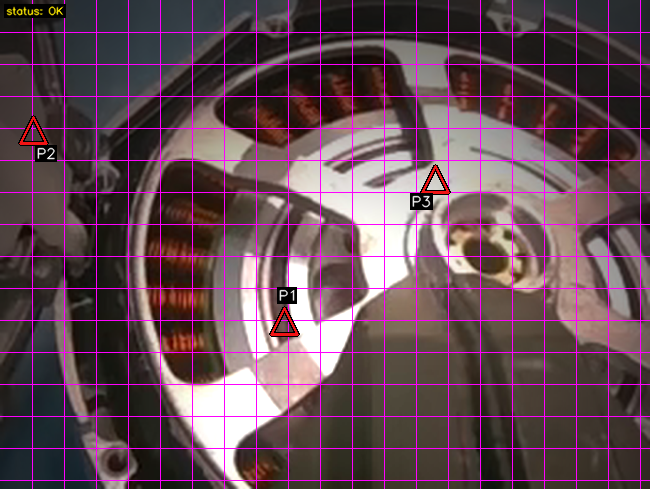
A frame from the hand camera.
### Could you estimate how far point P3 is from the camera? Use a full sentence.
The distance from the camera to point P3 is 12.2cm.

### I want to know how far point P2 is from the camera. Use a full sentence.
Seen from the camera, point P2 lies at a depth of 10.8cm.

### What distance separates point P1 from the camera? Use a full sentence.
Seen from the camera, point P1 lies at a depth of 11.4cm.

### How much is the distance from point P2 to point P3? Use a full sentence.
The vector from point P2 to point P3 has a length of 4.8cm.

